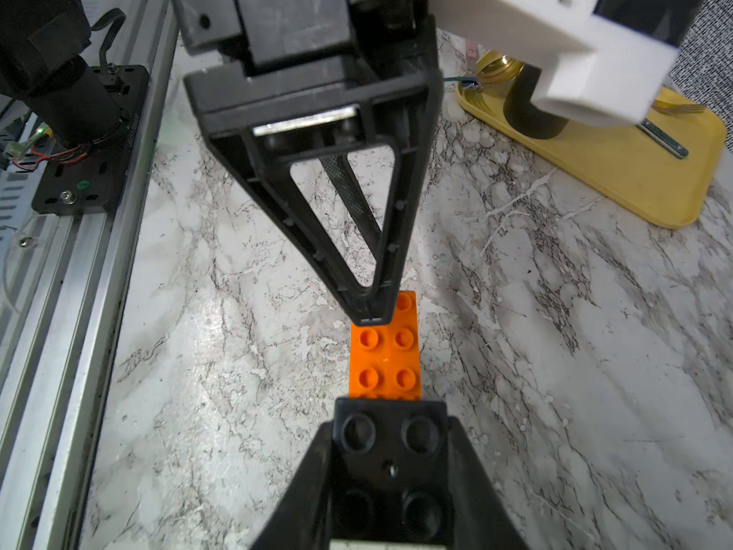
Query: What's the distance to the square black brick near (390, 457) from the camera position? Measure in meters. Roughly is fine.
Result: 0.08
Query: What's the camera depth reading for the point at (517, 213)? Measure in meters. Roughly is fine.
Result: 0.33
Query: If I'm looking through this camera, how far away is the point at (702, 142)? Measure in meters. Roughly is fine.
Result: 0.37
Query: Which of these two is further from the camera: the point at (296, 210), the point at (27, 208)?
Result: point at (27, 208)
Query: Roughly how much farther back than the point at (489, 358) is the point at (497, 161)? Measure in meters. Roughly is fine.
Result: 0.09
